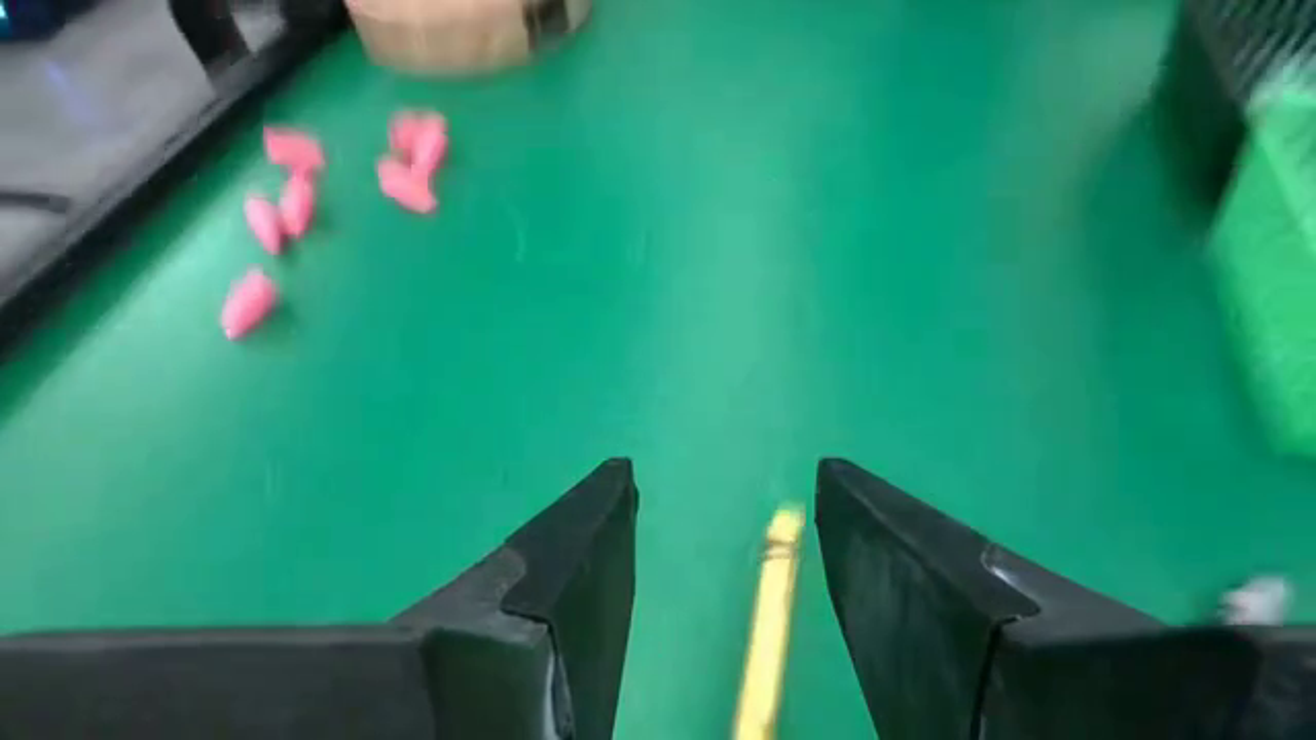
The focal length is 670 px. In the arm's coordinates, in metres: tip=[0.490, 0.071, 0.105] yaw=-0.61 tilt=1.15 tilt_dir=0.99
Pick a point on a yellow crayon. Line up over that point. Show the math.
Yellow crayon: at (768, 615)
Going straight down, the gripper lands at: (729, 696)
Error right in the picture ≈ 0.012 m
Error up in the picture ≈ 0.018 m
Picture right, in the arm's axes = (cos(yaw), sin(yaw)) = (cos(-0.61), sin(-0.61)) = (0.820, -0.573)
Picture up, in the arm's axes = (-sin(yaw), cos(yaw)) = (0.573, 0.820)
Move = error right × picture right + error up × picture up = 0.012 × (0.820, -0.573) + 0.018 × (0.573, 0.820) = (0.020, 0.008) m
Goal = tip + move = (0.490, 0.071) + (0.020, 0.008) = (0.510, 0.079) m
Length of the move = √(0.020² + 0.008²) = 0.022 m
Lined up to begin with (within 0.02 m)? 0.022 ≥ 0.02, so no
